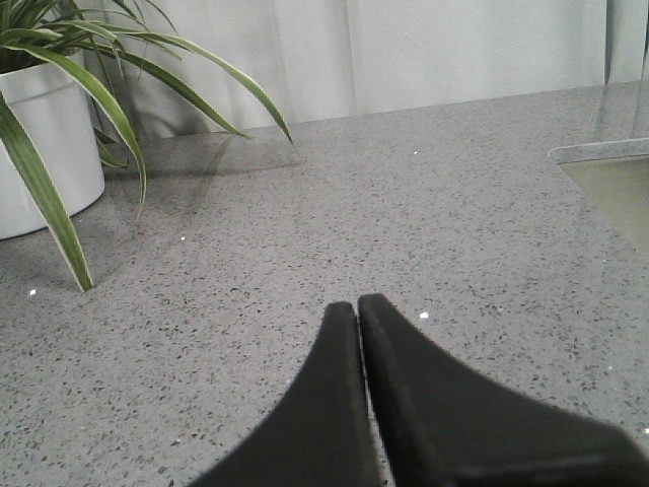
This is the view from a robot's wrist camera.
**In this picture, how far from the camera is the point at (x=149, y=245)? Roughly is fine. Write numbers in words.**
Thirty-seven centimetres.

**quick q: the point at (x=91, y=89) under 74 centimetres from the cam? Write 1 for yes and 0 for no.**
1

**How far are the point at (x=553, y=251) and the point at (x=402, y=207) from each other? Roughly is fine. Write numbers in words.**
Ten centimetres.

